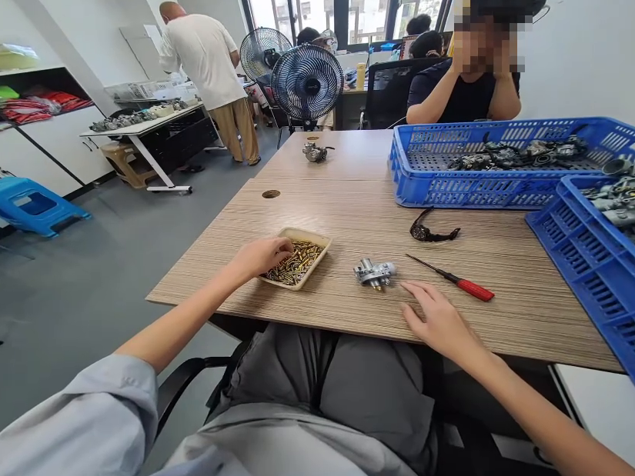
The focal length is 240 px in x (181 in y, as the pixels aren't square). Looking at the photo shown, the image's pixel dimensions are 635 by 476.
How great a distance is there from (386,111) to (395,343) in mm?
1939

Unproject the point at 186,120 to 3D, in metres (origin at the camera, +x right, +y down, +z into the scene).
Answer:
(-1.428, -1.683, 2.489)

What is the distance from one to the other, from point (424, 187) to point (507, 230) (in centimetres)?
22.5

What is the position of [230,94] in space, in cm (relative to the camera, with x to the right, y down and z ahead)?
(-67.3, -146.2, 177.3)

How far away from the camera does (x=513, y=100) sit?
0.969 metres

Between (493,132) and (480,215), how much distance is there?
413mm

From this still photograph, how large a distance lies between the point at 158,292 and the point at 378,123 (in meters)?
1.969

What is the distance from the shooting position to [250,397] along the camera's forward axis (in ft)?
1.590

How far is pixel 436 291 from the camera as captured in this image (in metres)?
0.418

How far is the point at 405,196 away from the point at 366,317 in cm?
42.6

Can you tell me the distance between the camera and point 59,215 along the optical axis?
1933 millimetres

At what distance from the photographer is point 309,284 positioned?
1.611 feet

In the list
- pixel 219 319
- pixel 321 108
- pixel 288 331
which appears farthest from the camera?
pixel 321 108

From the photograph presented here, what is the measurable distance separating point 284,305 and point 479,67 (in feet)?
4.230

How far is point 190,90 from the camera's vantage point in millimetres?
2122

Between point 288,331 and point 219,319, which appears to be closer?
point 288,331

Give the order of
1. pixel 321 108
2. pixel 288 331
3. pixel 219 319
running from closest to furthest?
pixel 288 331
pixel 219 319
pixel 321 108

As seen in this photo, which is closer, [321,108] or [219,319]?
[219,319]

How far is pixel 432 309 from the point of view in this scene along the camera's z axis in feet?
1.257

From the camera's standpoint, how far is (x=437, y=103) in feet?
3.241

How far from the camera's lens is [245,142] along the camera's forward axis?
230.8cm

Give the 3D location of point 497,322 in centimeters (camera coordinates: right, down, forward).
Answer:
(29.3, 18.2, 42.2)
